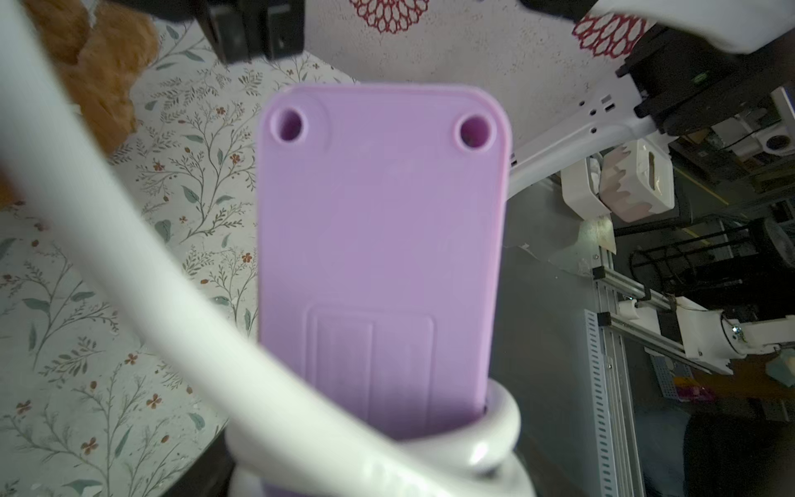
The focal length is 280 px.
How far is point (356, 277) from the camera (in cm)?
5.9
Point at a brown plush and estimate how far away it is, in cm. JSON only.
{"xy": [100, 57], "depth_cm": 32.9}
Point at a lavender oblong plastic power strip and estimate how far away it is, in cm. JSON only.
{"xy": [382, 208], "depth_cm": 5.7}
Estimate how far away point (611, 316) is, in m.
0.626
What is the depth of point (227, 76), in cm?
49.2
